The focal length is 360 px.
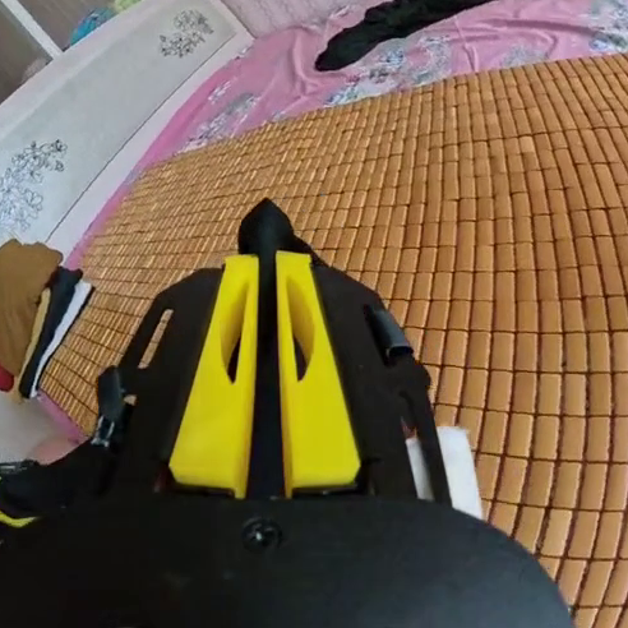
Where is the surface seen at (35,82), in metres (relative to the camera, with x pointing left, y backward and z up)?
(1.009, -0.859, 0.818)

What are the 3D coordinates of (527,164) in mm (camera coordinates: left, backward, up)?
(-335, -469, 212)

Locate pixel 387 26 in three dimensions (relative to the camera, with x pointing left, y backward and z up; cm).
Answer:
(-26.7, -89.1, 88.6)

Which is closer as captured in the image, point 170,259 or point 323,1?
point 170,259

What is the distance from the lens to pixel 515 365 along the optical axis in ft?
1.168

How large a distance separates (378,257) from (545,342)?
25.4 cm

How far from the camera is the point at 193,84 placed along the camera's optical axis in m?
1.373

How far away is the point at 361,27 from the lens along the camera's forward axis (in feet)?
3.050

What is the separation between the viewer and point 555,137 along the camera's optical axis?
0.462 m

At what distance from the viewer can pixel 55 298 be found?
0.752 m

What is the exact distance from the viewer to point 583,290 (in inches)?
13.88

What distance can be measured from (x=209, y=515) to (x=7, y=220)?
1353 millimetres

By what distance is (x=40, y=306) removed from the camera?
2.354ft

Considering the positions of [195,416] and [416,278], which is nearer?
[195,416]

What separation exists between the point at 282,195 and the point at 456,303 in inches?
16.52

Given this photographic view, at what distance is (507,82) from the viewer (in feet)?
1.873

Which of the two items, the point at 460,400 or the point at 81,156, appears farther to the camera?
the point at 81,156

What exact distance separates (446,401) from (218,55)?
1861mm

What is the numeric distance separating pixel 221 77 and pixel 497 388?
1.692 m

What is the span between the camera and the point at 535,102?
0.514 meters

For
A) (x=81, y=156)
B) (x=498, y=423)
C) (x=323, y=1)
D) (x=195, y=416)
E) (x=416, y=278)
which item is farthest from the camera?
(x=323, y=1)

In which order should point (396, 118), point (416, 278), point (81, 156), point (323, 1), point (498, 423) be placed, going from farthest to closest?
point (323, 1)
point (81, 156)
point (396, 118)
point (416, 278)
point (498, 423)

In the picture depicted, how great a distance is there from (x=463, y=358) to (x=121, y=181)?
1.339m
